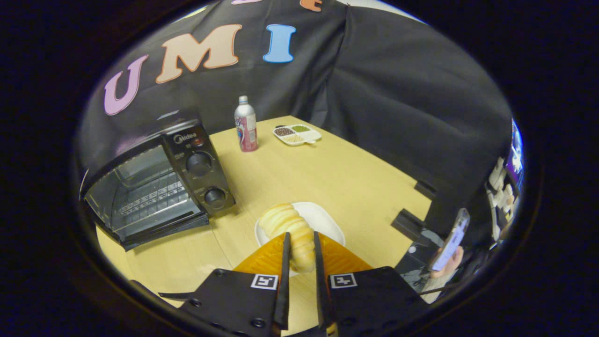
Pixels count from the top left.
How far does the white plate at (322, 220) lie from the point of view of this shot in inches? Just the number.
10.7
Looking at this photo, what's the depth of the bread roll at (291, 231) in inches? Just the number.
5.7
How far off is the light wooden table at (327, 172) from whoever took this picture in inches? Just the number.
15.5
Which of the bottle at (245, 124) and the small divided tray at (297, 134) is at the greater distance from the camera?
small divided tray
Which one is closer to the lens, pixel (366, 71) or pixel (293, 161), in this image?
pixel (293, 161)
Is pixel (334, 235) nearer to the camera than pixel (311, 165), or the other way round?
pixel (334, 235)
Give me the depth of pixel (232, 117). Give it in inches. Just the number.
23.8
